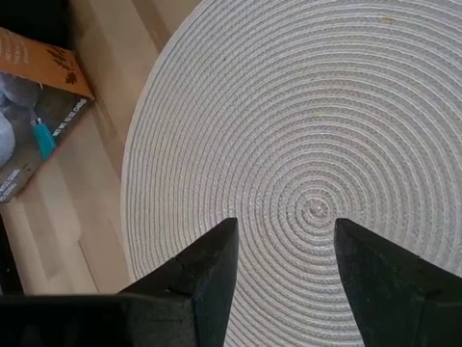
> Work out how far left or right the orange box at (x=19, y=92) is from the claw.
left: 21.1cm
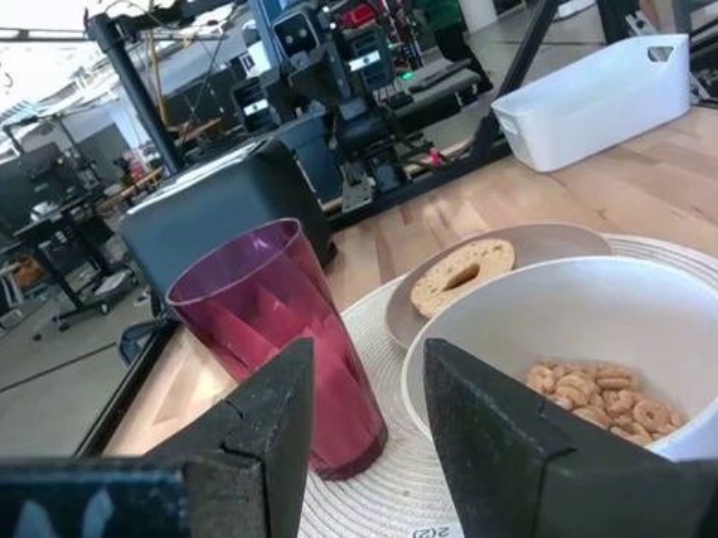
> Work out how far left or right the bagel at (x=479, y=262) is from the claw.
right: 12.4cm
